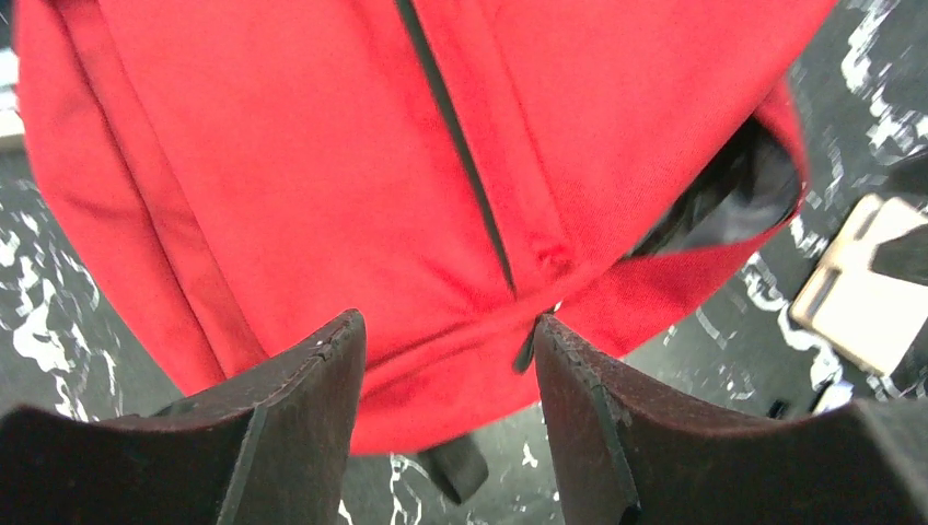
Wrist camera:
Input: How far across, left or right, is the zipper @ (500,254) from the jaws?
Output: It comes to 2.8 centimeters to the right.
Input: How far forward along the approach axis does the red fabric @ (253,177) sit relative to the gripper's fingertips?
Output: Still 12.1 centimeters.
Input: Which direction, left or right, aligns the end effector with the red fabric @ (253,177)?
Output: That's left.
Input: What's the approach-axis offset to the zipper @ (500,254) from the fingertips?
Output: 9.5 centimeters more.
